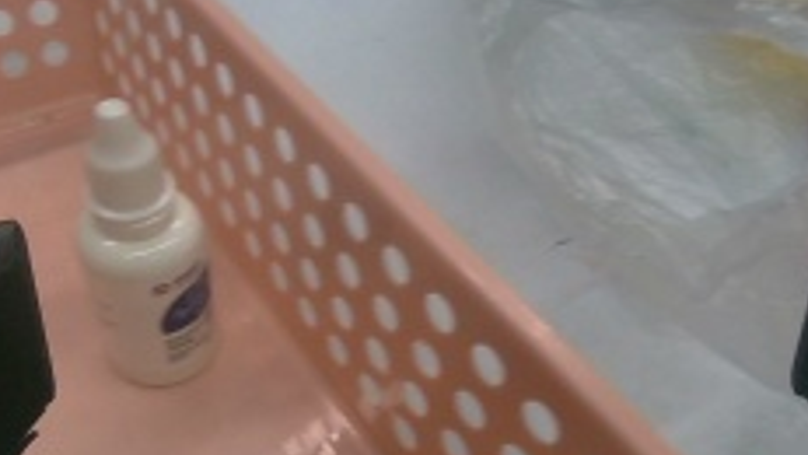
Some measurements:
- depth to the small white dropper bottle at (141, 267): 17.8cm
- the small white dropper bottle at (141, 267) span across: 2.9cm
